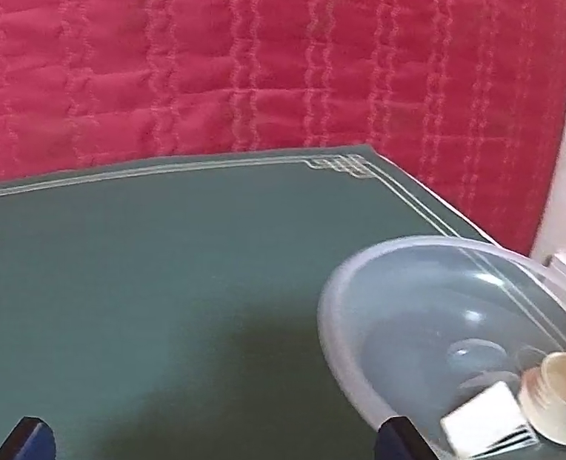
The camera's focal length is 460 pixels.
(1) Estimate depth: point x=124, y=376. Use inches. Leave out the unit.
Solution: 9.5
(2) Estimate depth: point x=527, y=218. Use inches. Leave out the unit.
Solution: 33.8
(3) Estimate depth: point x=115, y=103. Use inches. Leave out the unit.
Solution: 19.7
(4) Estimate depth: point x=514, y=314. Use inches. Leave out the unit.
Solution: 12.7
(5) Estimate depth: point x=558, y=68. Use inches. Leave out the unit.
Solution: 28.3
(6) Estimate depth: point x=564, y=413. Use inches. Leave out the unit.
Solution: 8.5
